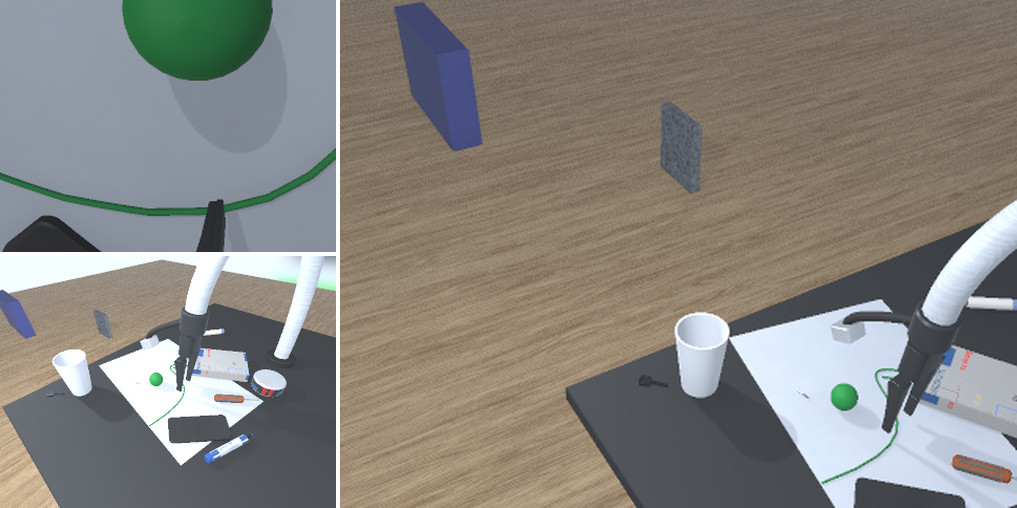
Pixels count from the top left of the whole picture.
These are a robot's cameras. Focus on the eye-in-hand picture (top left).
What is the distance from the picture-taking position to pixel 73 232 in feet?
0.588

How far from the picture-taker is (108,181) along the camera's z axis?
0.157 m

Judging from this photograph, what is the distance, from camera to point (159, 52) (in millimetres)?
81

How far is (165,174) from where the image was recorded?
14.8cm

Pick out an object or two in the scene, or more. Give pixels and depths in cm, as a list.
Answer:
- ball (197, 6): 7.2 cm

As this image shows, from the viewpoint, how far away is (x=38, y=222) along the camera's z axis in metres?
0.175

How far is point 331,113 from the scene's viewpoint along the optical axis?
4.69 inches

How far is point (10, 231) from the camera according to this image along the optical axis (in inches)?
7.82

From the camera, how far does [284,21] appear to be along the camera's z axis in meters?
0.106
